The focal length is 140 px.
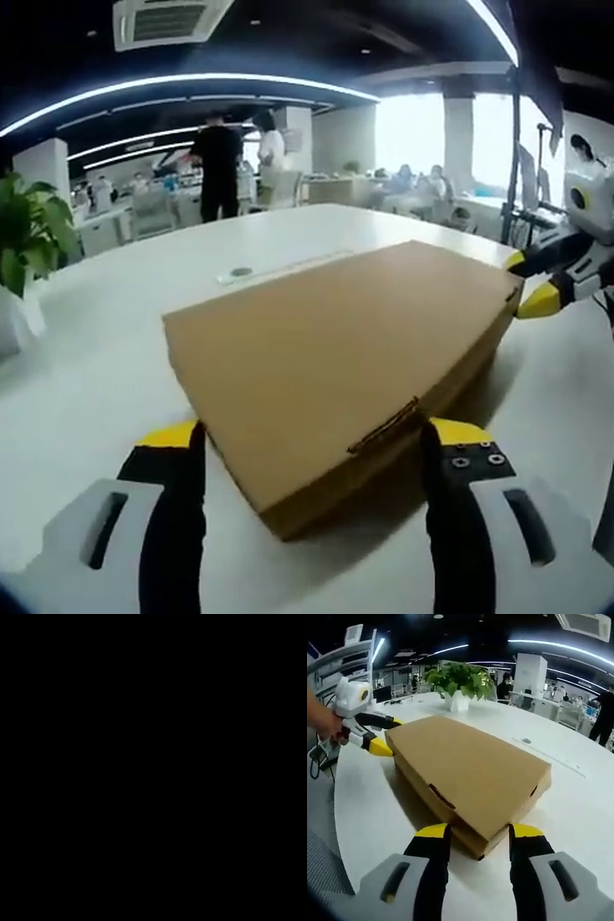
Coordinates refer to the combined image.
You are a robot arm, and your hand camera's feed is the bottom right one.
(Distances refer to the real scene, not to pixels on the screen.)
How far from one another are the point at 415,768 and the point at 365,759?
0.987 feet

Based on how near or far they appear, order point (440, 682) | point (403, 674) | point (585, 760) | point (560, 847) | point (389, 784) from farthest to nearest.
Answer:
point (403, 674), point (440, 682), point (585, 760), point (389, 784), point (560, 847)

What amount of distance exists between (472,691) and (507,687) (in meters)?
2.533

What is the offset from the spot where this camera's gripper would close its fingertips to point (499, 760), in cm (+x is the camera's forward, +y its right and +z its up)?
(3.6, 2.2, 6.2)

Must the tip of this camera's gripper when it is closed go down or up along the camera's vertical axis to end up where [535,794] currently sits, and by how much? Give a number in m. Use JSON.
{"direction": "up", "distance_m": 0.022}

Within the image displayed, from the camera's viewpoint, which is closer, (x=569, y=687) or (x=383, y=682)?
(x=569, y=687)

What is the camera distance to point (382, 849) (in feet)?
0.494

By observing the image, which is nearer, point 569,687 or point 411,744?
point 411,744

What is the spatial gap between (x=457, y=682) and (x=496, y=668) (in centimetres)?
627.9

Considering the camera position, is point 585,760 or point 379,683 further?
point 379,683

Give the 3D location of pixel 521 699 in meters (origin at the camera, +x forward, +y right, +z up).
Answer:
(3.803, 2.010, 2.350)

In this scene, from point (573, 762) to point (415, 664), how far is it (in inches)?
313.66

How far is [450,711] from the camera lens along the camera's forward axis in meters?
0.728

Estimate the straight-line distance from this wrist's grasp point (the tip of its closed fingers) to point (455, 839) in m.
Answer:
0.076

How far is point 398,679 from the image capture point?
17.714ft

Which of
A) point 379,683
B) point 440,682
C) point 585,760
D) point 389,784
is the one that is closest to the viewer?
point 389,784

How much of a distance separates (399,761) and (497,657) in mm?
6624

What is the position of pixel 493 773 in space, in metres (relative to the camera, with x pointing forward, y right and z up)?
(0.144, 0.036, -0.007)

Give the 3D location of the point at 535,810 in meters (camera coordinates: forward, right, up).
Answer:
(0.209, 0.133, -0.080)

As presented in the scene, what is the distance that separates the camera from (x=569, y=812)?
0.637ft

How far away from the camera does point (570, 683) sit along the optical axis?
140.52 inches

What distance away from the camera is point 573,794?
0.760 feet

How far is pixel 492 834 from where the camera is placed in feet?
0.298

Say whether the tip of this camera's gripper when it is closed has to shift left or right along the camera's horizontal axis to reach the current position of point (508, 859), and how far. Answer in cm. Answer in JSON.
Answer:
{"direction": "right", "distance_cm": 3.5}

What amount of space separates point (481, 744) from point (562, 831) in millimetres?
207

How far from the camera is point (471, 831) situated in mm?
101

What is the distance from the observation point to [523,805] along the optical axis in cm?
11.2
